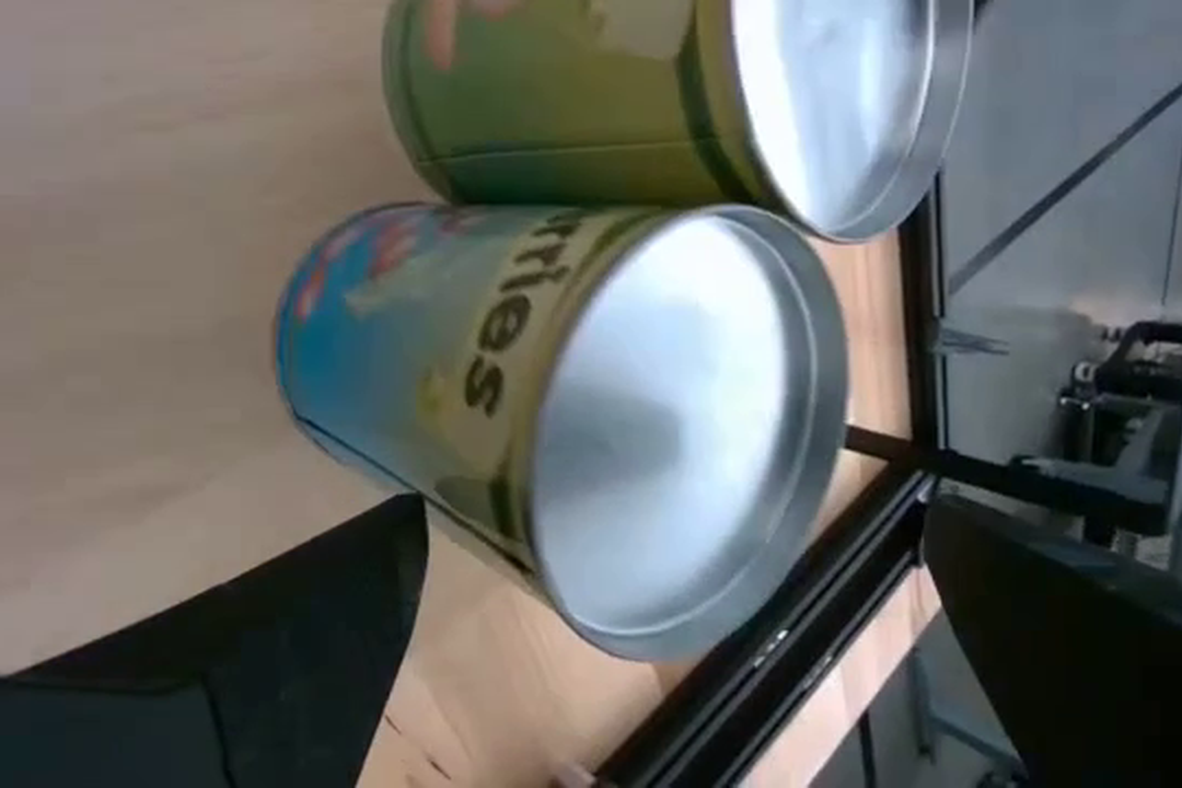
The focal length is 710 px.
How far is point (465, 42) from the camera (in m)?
0.134
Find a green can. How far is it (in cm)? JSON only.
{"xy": [578, 101], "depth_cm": 12.0}
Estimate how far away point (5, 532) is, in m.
0.128
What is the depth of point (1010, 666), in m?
0.088
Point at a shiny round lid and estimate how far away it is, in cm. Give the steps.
Position in the image: (692, 412)
Edge pixels: (608, 650), (767, 214)
Span in the image = sqrt((767 - 608)^2 + (650 - 214)^2) = 464 px
Physical span ≈ 7.1 cm
Distance = focal length * physical span / span in the image = 710 * 7.1 / 464 = 10.9 cm
